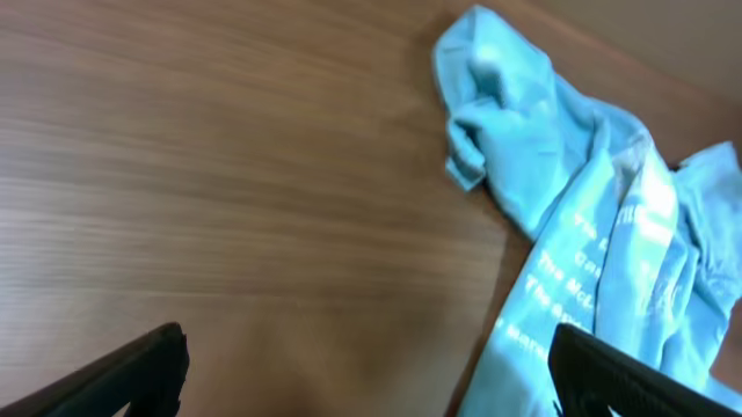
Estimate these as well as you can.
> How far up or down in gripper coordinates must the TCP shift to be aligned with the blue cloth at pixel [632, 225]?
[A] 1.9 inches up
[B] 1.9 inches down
[B] 1.9 inches down
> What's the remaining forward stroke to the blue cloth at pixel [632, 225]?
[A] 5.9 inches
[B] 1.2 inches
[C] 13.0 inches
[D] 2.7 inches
[A] 5.9 inches
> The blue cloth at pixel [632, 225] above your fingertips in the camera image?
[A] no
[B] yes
[B] yes
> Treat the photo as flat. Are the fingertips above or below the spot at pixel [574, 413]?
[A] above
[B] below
[A] above
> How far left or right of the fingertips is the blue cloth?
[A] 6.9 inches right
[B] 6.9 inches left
[A] 6.9 inches right
